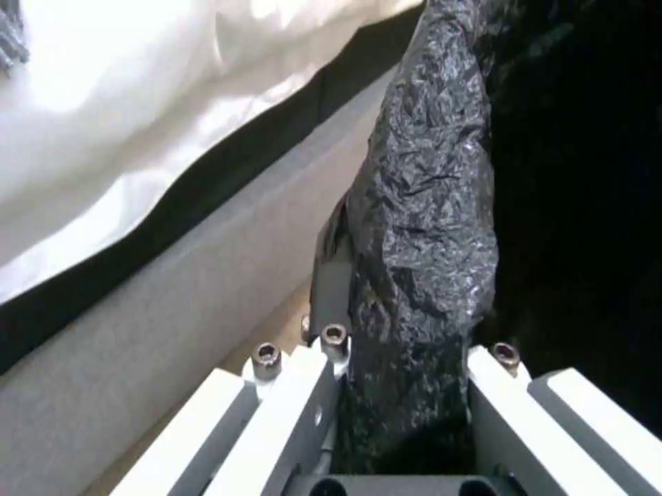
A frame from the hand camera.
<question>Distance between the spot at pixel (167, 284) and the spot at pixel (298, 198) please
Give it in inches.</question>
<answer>roughly 7.4 in</answer>
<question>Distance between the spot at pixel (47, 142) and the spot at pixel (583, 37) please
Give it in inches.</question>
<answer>roughly 8.7 in</answer>
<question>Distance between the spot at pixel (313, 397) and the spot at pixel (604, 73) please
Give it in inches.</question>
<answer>roughly 6.8 in</answer>
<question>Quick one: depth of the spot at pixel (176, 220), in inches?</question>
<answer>roughly 11.4 in</answer>
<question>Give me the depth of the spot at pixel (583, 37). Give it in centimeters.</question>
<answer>roughly 14.9 cm</answer>
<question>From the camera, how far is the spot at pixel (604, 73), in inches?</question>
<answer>roughly 6.1 in</answer>
